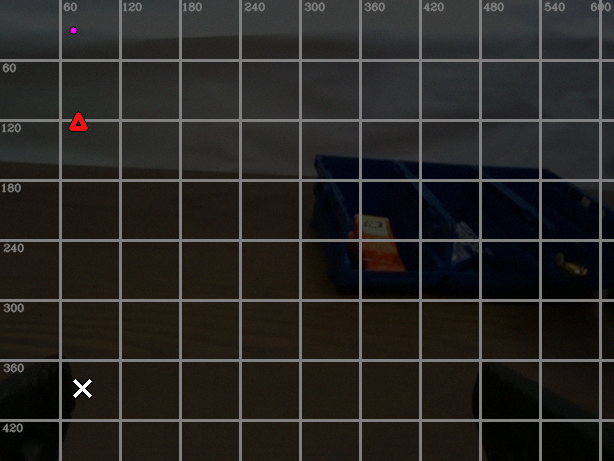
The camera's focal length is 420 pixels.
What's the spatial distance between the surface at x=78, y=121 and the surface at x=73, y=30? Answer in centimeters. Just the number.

11.6

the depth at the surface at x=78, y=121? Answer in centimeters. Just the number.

54.2

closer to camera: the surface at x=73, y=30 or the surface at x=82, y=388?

surface at x=82, y=388

